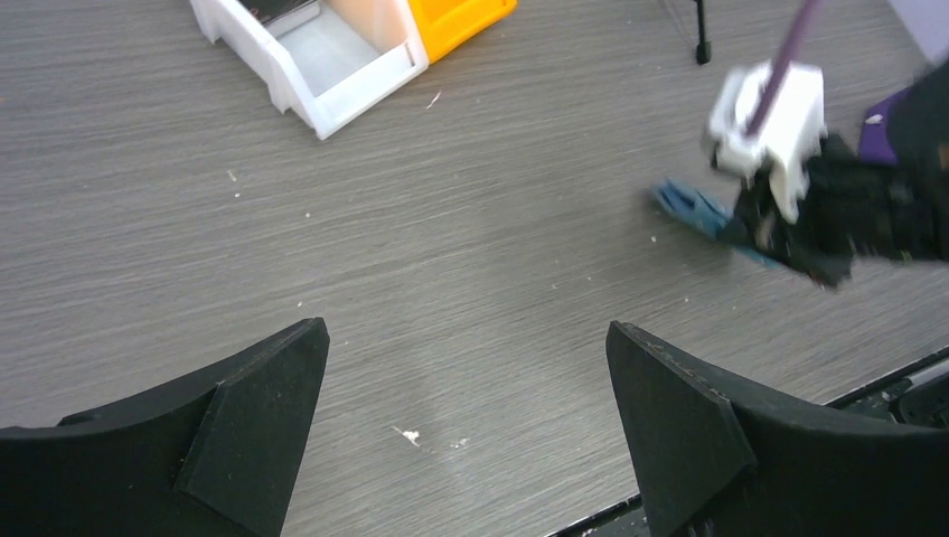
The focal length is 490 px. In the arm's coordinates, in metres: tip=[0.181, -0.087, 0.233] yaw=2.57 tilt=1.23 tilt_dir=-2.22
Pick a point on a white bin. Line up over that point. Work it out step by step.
White bin: at (337, 53)
Going straight down, the gripper lands at: (405, 396)
Offset right in the picture ≈ -0.077 m
Offset up in the picture ≈ 0.300 m
Picture right, in the arm's axes = (cos(yaw), sin(yaw)) = (cos(2.57), sin(2.57)) = (-0.841, 0.541)
Picture up, in the arm's axes = (-sin(yaw), cos(yaw)) = (-0.541, -0.841)
Move = offset right * picture right + offset up * picture up = -0.077 * (-0.841, 0.541) + 0.300 * (-0.541, -0.841) = (-0.098, -0.294) m
Goal = tip + move = (0.181, -0.087) + (-0.098, -0.294) = (0.083, -0.381) m
Length of the move = sqrt((-0.098)^2 + (-0.294)^2) = 0.310 m
Lined up before moving (within 0.02 m)? 0.310 >= 0.02, so no
